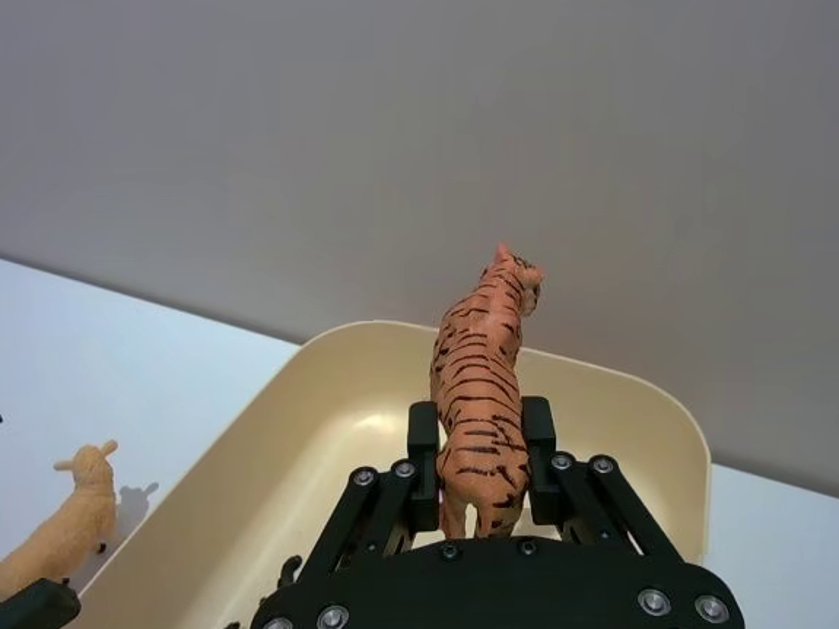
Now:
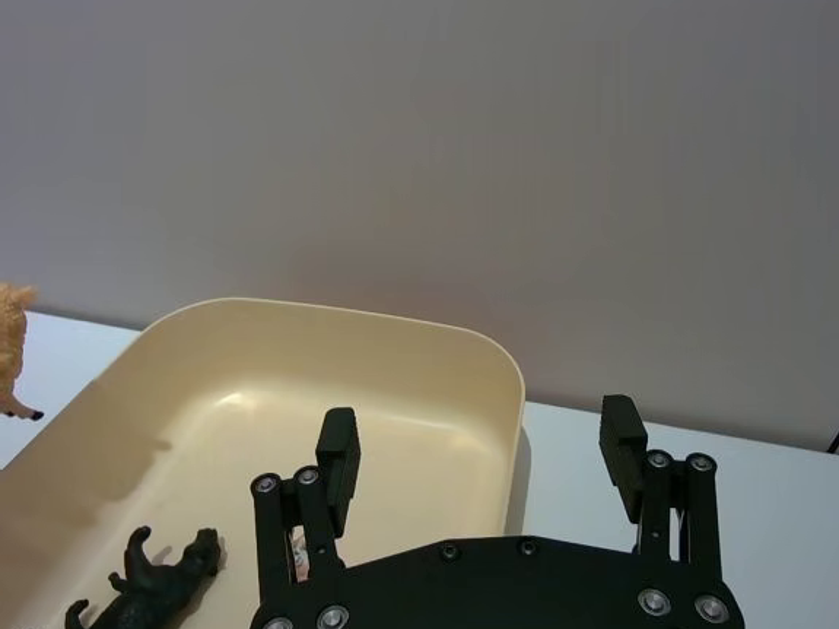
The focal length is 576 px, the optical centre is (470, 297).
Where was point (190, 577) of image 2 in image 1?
hidden
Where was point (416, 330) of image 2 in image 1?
[583, 374]
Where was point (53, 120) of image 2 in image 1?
[226, 127]
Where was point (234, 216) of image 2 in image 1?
[394, 234]
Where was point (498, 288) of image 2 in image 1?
[678, 334]
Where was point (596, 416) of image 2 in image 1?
[771, 484]
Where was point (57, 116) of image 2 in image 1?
[231, 123]
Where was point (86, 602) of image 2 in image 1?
[238, 624]
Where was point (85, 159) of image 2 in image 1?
[251, 167]
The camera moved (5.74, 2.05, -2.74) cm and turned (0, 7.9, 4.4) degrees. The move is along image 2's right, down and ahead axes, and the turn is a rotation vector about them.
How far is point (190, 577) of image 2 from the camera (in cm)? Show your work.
Same point in image 1: hidden, so can't triangulate
Depth by eye ≈ 30.8 cm
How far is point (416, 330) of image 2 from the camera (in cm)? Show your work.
Same point in image 1: (583, 374)
Lens distortion: small
With the camera's turn undone = (583, 374) rotated by (0, -7.9, -4.4) degrees = (508, 367)
Disparity in x = 508 − 416 = 92 px
Pixels from centre = 508 − 470 = 38 px
Depth = (focal length × move right − pixels from centre × move ahead) ÷ disparity = (576 × 5.74 − 38 × (-2.74)) ÷ 92 = (3306.24 − (-104.12)) ÷ 92 = 3410.36 ÷ 92 = 37.1 cm
